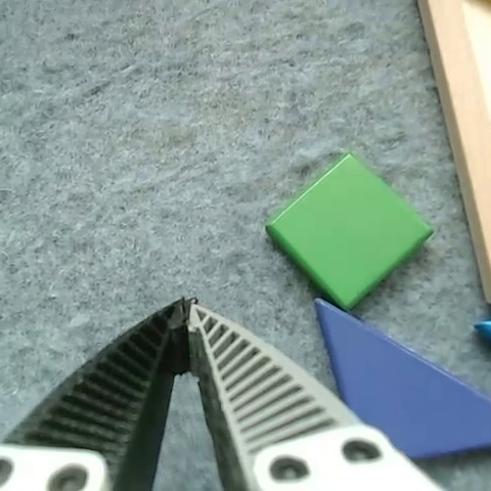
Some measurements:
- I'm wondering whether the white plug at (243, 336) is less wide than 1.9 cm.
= Can't see any white plug
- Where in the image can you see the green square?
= (350, 228)
